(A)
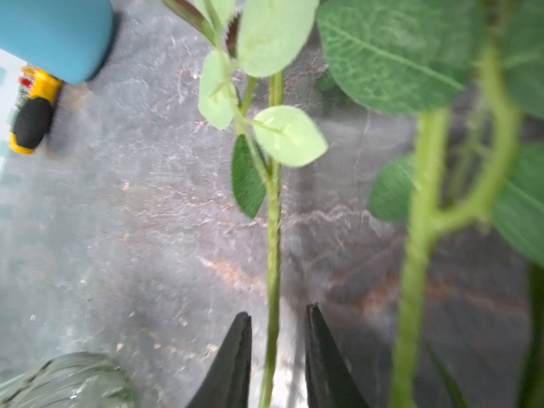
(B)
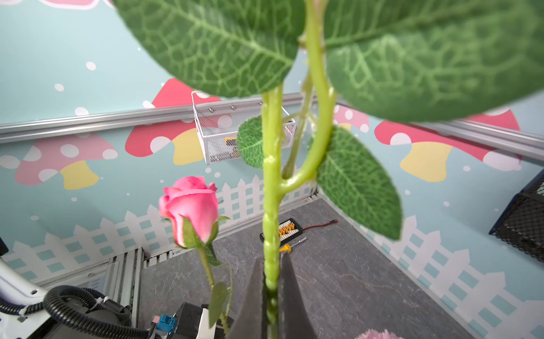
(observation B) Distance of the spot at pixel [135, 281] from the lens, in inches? 21.6 inches
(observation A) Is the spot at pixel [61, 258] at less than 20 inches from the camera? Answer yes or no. Yes
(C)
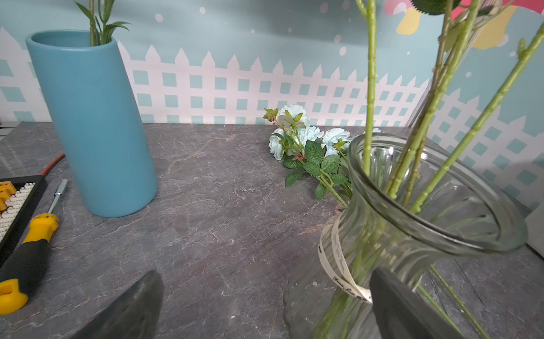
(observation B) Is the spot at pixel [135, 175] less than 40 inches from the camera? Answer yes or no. Yes
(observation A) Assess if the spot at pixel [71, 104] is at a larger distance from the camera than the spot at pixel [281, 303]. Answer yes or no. Yes
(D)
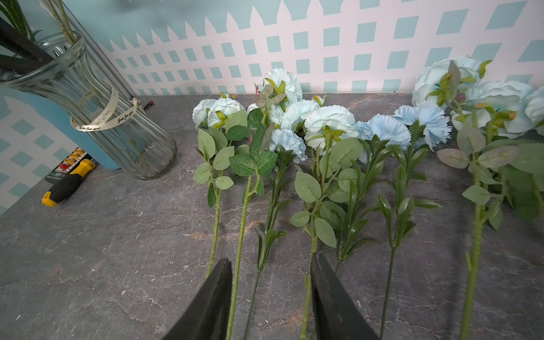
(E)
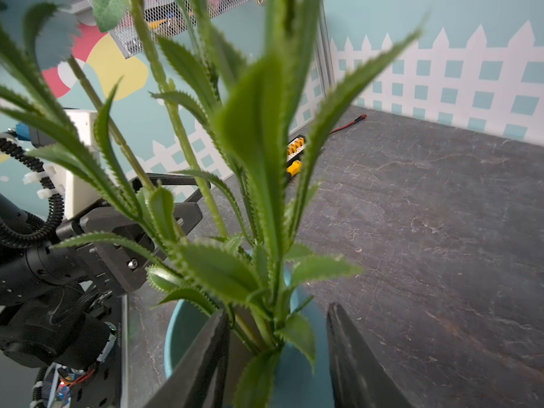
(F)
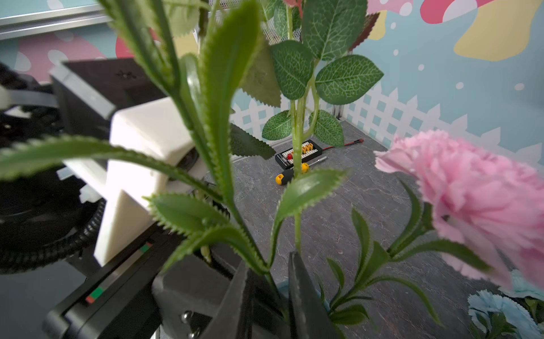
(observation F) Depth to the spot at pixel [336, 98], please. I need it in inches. 5.1 inches
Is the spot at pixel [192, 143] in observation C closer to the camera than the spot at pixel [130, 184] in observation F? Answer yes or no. No
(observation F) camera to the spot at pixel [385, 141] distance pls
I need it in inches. 25.9 inches
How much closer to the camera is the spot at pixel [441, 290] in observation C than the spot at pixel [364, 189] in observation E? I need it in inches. 4.0 inches
